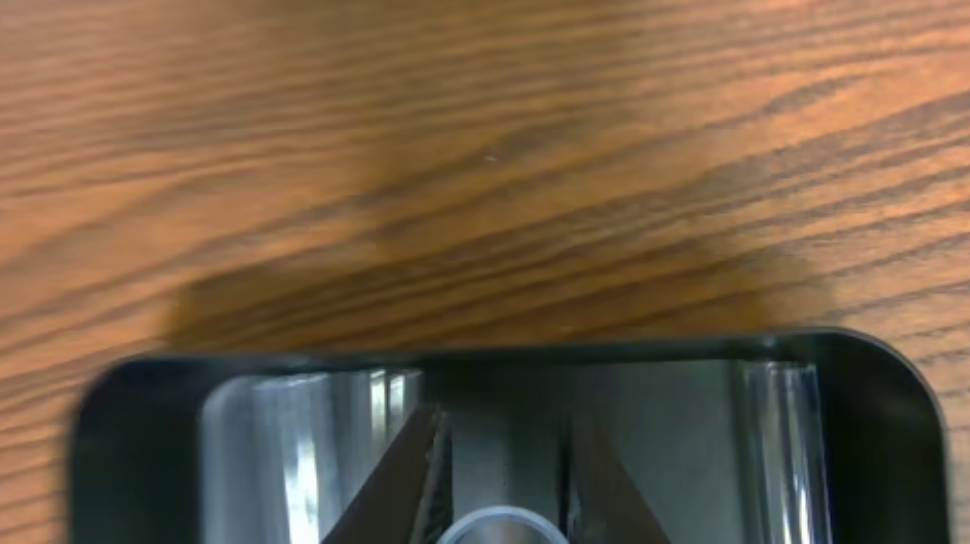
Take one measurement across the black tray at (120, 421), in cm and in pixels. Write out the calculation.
Actual span ≈ 18.3 cm
Edge pixels: (68, 467), (948, 467)
Span in pixels = 948 - 68 = 880 px
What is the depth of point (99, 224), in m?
0.202
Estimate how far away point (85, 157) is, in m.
0.204
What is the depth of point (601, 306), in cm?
17.9
